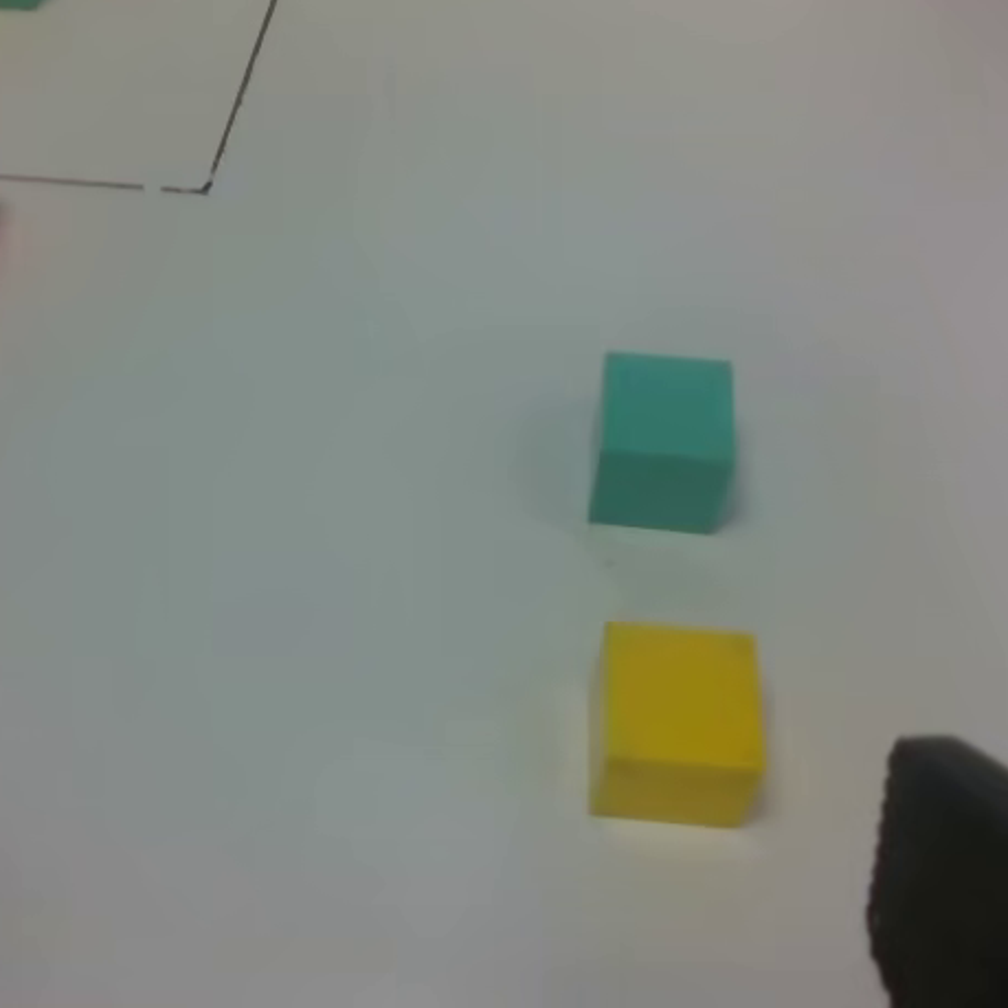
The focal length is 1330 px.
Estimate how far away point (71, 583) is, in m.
0.420
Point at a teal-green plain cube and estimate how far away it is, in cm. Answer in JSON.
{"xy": [664, 475], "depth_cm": 40.8}
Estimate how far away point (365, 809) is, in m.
0.370
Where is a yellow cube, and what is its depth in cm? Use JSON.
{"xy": [677, 706], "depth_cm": 34.9}
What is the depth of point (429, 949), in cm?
34.6
